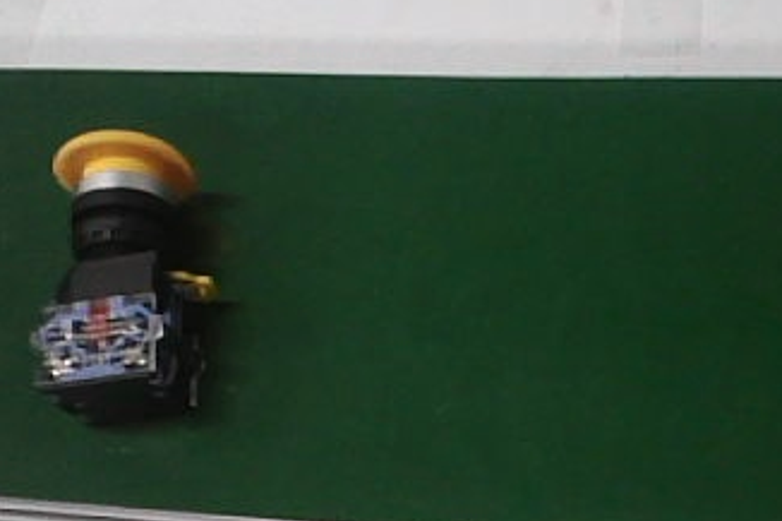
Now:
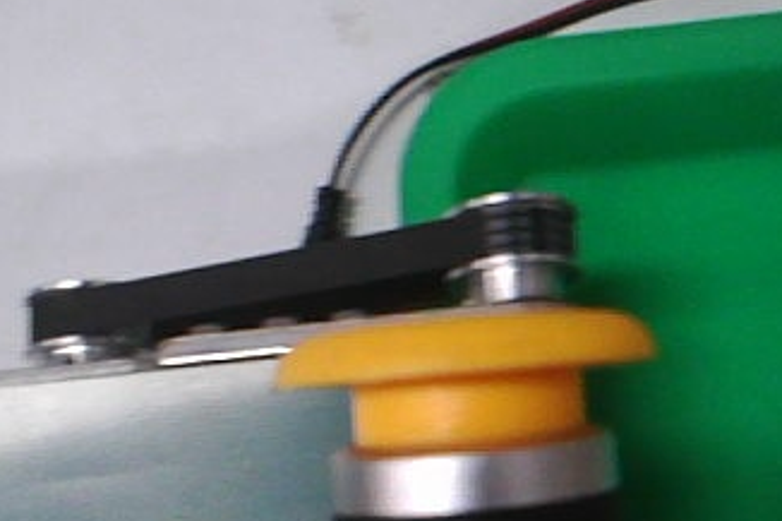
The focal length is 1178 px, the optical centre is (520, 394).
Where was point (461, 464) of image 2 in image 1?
moved
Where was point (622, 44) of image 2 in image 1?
out of view
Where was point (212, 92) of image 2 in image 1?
out of view
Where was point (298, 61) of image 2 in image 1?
out of view
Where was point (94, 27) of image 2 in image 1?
out of view
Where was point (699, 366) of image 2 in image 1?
out of view
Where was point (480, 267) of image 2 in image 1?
out of view
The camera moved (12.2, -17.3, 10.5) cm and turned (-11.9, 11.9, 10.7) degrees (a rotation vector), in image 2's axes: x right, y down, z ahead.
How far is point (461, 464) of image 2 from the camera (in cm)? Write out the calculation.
In image 1: it moved, so can't triangulate
Estimated depth ≈ 10.5 cm
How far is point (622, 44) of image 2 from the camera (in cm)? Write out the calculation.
In image 1: out of view, so can't triangulate
Estimated depth ≈ 27.9 cm
